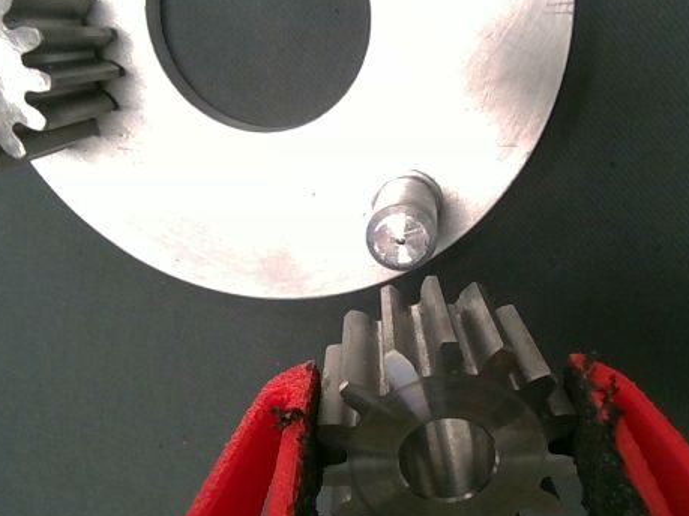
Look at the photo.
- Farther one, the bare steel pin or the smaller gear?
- The bare steel pin.
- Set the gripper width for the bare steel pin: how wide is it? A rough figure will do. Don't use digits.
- Fourteen millimetres.
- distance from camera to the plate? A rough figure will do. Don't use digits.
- One hundred twenty-five millimetres.
